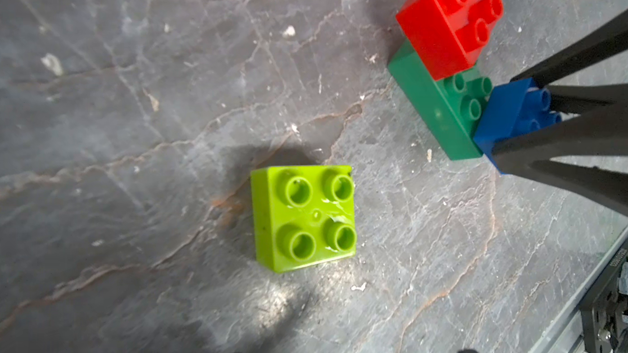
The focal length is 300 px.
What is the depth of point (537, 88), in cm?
14.4
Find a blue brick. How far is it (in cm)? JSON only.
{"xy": [516, 113], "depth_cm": 13.7}
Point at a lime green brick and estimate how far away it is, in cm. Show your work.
Location: (300, 197)
Endpoints: (301, 166), (308, 265)
Span in pixels = √((308 − 301)² + (265 − 166)²) = 99 px
Actual span ≈ 3.0 cm
Distance from the camera = focal length × actual span / span in pixels = 300 × 3.0 / 99 = 9.1 cm
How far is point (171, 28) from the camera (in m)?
0.094
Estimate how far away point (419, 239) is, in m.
0.158
